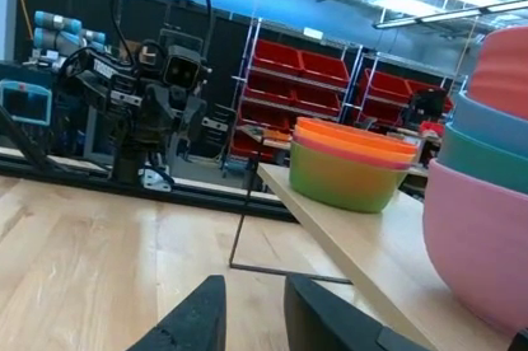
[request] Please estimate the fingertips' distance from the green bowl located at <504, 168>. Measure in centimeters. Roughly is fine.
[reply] 14 cm
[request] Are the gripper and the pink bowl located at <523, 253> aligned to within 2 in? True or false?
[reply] False
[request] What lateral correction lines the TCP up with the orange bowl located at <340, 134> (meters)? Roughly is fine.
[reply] Right: 0.11 m
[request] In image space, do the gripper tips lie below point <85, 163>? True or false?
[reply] True
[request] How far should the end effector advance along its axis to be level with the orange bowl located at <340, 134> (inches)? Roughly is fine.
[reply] 12 in
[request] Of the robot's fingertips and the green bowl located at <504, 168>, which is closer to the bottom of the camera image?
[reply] The robot's fingertips
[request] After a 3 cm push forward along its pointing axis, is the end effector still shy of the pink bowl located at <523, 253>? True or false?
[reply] True
